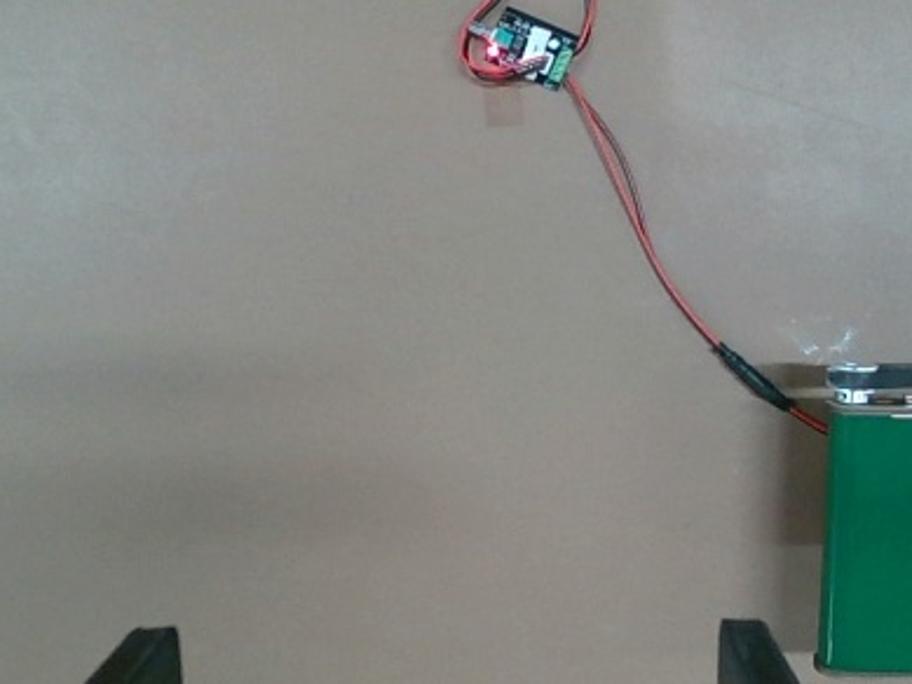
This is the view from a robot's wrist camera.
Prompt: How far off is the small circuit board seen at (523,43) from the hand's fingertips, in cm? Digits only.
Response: 43.7

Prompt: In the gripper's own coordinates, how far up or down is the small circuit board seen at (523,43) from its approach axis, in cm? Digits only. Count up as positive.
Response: 18.2

